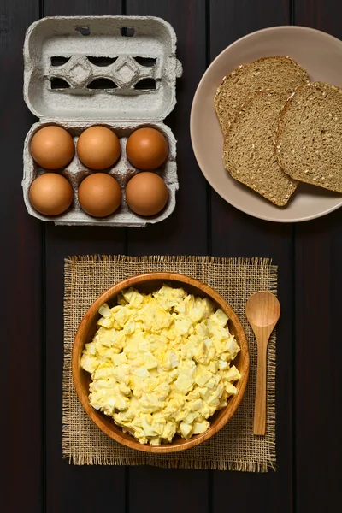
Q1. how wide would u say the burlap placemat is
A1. Around 23.5cm.

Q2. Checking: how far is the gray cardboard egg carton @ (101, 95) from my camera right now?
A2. Around 85.7cm.

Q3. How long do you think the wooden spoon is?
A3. Around 14.8cm.

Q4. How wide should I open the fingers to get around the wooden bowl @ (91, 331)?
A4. Around 17.4cm.

